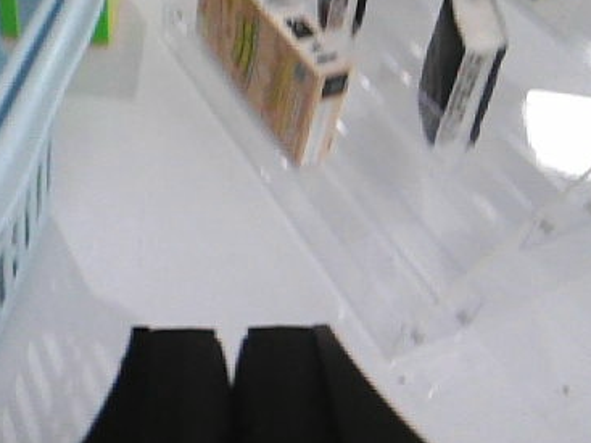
**Question:** Which is closest to the camera between the spot at pixel <231, 116> and the spot at pixel <89, 226>?
**Answer:** The spot at pixel <89, 226>.

**Question:** Find the distance between the spot at pixel <84, 129> and the camera.
**Answer:** 51.2 cm.

**Question:** Guess how far the spot at pixel <63, 124> is from the lens.
**Answer:** 51.3 cm.

**Question:** Find the real distance, not the image one, between the spot at pixel <89, 226> and the spot at pixel <84, 129>.
**Answer:** 8.2 cm.

**Question:** Tell me the distance between the camera and the spot at pixel <70, 142>.
**Answer:** 50.3 cm.

**Question:** Would you say the spot at pixel <538, 297> lies more than 100 cm from where the camera is?
**Answer:** Nope.

